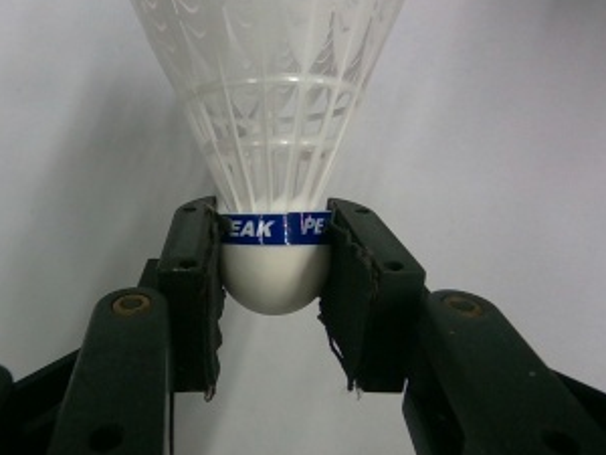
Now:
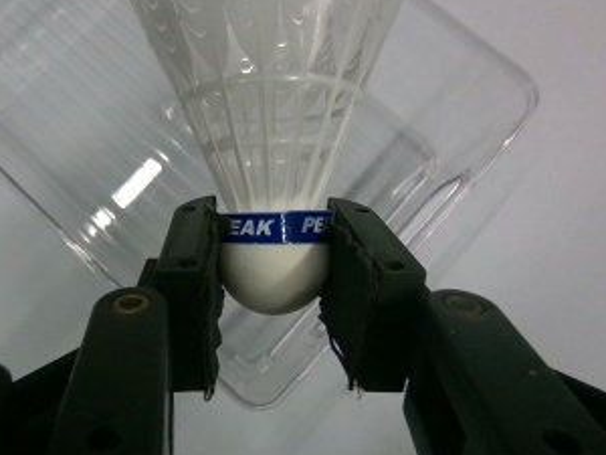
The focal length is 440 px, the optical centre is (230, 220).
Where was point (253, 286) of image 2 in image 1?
moved
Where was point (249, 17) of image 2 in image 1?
moved
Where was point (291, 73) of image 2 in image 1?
moved
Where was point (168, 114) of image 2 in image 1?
out of view
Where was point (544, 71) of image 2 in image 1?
out of view
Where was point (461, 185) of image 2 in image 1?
out of view
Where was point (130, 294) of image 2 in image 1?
on the gripper
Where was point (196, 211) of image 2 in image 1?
on the gripper
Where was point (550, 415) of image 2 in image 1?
on the gripper
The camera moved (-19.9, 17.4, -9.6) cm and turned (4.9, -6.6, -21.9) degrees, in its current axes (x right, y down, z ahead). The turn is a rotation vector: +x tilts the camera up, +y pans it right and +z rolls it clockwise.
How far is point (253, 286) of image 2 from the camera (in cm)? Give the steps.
In image 1: it moved, so can't triangulate
Depth: about 9.5 cm
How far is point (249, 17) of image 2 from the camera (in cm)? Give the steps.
In image 1: it moved, so can't triangulate
Depth: about 8.0 cm
